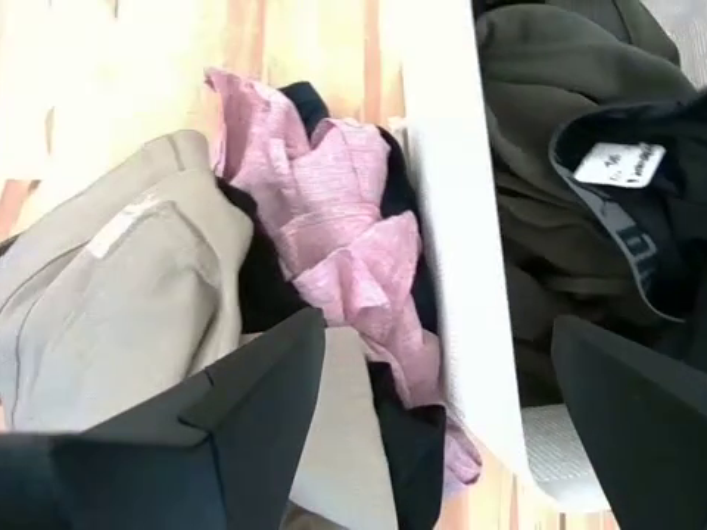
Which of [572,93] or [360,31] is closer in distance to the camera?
[572,93]

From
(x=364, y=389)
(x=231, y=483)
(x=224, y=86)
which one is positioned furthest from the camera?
(x=224, y=86)

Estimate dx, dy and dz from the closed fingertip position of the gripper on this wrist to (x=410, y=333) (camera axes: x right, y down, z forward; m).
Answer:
(0.017, 0.024, 0.192)

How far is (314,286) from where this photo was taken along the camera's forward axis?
0.279 metres

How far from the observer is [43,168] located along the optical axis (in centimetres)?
42.3

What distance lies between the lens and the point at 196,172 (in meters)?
0.268

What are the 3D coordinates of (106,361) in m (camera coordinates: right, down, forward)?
(-0.115, 0.045, 0.232)

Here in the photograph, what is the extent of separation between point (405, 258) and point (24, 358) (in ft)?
0.700

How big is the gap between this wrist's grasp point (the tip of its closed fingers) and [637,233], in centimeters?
17.9

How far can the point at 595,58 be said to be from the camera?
0.952 feet

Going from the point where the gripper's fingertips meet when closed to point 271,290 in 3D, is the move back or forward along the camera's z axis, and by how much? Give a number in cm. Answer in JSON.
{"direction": "forward", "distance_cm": 16.9}

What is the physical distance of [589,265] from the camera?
261mm

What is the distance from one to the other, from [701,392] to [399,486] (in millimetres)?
226

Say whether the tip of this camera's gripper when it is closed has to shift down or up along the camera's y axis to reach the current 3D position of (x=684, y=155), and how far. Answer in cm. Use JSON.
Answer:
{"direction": "up", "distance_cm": 7.7}

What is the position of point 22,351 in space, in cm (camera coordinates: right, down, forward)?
(-16.8, 4.4, 25.6)

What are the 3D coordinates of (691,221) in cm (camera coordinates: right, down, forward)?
(16.8, -2.2, 22.3)

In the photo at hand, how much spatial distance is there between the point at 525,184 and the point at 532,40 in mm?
100

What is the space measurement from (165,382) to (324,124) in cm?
22.8

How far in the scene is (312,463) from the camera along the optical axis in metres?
0.246

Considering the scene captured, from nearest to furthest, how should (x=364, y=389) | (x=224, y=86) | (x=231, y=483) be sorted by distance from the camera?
(x=231, y=483) → (x=364, y=389) → (x=224, y=86)

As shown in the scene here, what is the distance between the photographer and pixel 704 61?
0.403m

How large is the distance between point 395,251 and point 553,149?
0.361 ft

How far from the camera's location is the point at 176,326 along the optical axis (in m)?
0.227

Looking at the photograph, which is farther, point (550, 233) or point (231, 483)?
point (550, 233)

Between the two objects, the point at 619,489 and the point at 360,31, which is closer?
the point at 619,489

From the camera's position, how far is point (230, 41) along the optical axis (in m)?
0.451

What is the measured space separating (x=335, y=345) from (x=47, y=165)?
12.81 inches
